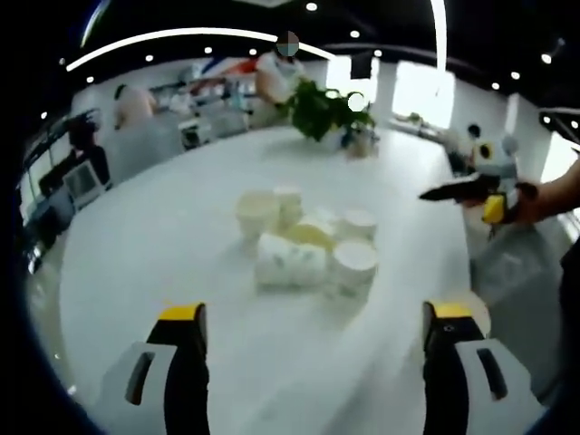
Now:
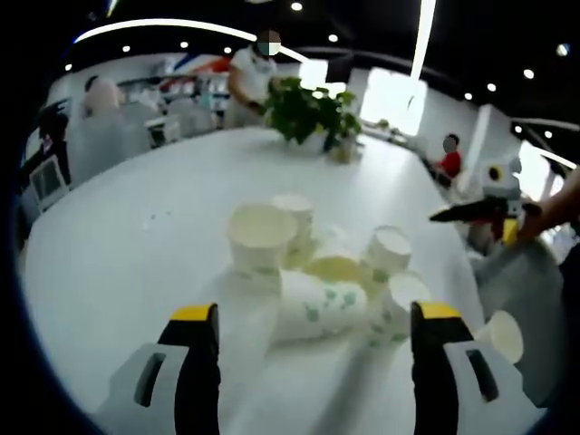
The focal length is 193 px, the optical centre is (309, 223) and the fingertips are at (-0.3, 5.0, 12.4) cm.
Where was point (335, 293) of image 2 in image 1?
[299, 250]
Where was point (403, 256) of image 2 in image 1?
[364, 226]
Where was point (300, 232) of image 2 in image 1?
[291, 211]
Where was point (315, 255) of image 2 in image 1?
[294, 225]
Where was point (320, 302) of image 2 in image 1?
[286, 254]
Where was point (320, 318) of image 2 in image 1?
[285, 265]
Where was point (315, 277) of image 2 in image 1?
[288, 239]
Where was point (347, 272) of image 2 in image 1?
[315, 237]
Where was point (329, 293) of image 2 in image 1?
[294, 249]
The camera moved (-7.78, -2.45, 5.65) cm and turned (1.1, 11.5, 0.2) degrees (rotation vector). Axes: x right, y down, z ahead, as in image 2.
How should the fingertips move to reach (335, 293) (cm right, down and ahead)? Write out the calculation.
Match in image 1: (299, 250)
Lens distortion: small
Corrected for the turn = (299, 250) rotated by (-1.1, -11.5, -0.2) degrees = (259, 255)
Shift in x = 259 - 335 = -76 px
Pixels from centre = 259 - 309 = -50 px
Depth = (focal length · move right - pixels from centre · move ahead) / shift = (193 · (-7.78) - (-50) · 5.65) / (-76) = (-1501.54 - (-282.5)) / (-76) = -1219.04 / (-76) = 16.0 cm
Right of the camera ≈ 2.3 cm
Down from the camera ≈ 6.2 cm
Offset = (right, down, depth) - fingertips = (2.3, 6.2, 16.0) - (-0.3, 5.0, 12.4) = (2.6, 1.2, 3.6) cm
Between the fingers? no
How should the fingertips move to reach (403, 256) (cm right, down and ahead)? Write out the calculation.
Match in image 1: (364, 226)
Lens distortion: too large to triangulate
Estimated depth ≈ 18.5 cm
Right of the camera ≈ 9.9 cm
Down from the camera ≈ 3.5 cm
Offset = (right, down, depth) - fingertips = (9.9, 3.5, 18.5) - (-0.3, 5.0, 12.4) = (10.2, -1.5, 6.1) cm
Between the fingers? no
